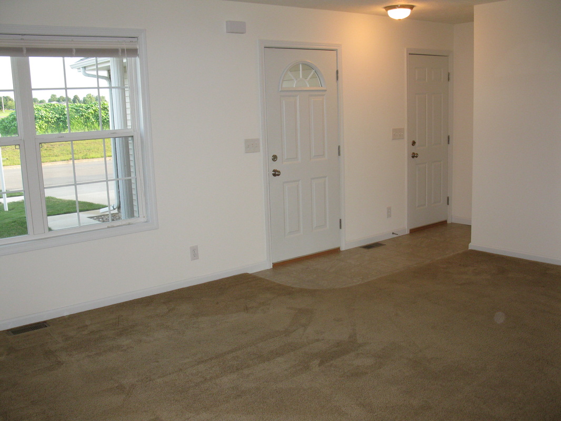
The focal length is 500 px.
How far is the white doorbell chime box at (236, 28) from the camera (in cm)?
429.7
